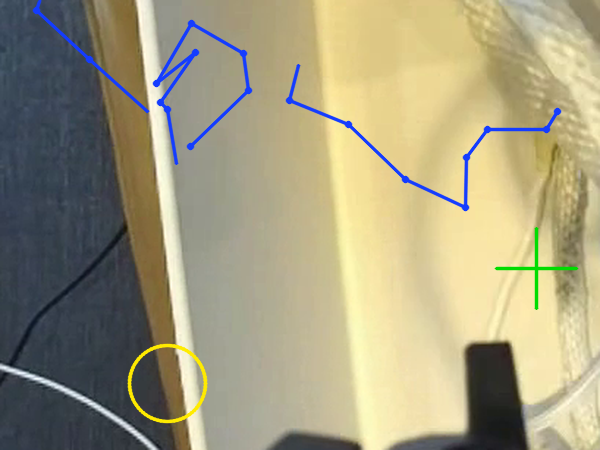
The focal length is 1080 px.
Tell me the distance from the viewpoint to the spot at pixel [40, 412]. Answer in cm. The spot at pixel [40, 412] sits about 138.6 centimetres away.
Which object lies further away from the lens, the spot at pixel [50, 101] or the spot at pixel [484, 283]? The more distant is the spot at pixel [50, 101].
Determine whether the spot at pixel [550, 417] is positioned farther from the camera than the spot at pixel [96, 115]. No.
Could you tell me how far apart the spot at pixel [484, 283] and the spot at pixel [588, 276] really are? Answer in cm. Somewhere around 5.1 centimetres.
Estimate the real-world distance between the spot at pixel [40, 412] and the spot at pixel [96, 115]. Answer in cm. Roughly 37.4 centimetres.
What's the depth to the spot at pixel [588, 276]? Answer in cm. Around 50.1 centimetres.
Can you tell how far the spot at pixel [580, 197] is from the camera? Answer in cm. Approximately 49.8 centimetres.
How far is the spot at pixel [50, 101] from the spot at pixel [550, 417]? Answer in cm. Best guess: 100.0 centimetres.
